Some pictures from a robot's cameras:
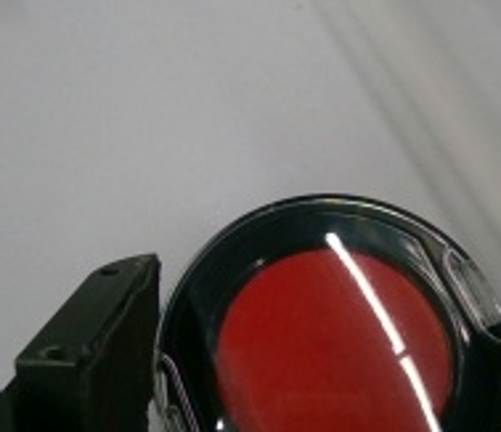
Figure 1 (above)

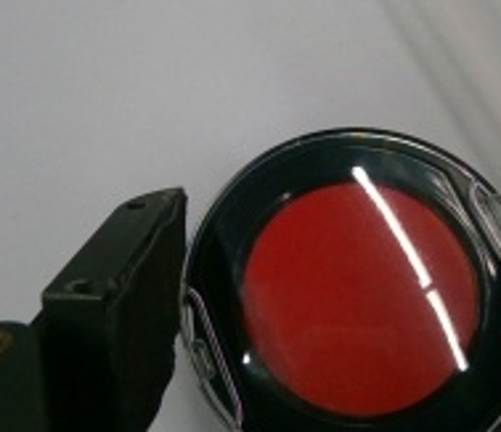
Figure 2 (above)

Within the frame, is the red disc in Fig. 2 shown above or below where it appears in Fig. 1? above
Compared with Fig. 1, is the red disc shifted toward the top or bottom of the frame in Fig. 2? top
